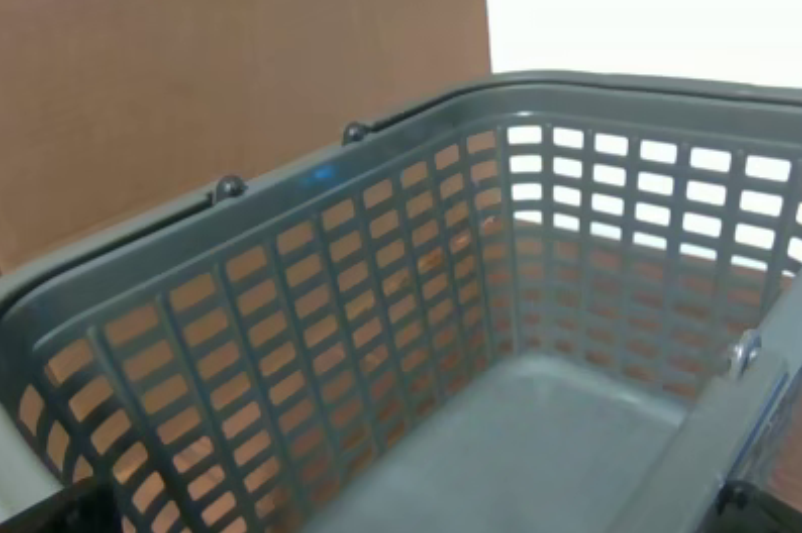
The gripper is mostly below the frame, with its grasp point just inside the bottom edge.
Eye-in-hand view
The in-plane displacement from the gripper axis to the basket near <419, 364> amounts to 0.8 centimeters right and 21.4 centimeters down.
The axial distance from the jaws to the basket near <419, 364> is 36.6 centimeters.
